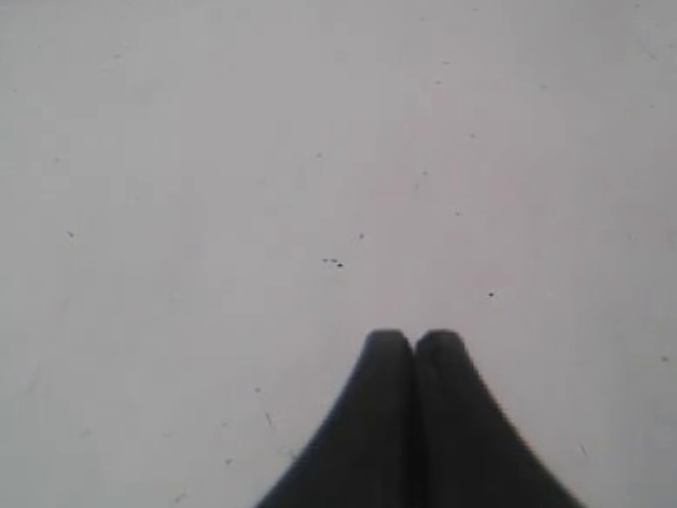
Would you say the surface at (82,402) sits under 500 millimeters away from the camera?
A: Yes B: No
A: Yes
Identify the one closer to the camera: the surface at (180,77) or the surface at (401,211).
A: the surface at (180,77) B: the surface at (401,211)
B: the surface at (401,211)
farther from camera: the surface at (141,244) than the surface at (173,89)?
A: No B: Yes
A: No
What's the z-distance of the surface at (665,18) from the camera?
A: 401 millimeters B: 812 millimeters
A: 401 millimeters
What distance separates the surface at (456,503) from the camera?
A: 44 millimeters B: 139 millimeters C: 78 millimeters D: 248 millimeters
C: 78 millimeters
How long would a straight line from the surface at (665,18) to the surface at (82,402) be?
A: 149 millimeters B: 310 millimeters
B: 310 millimeters
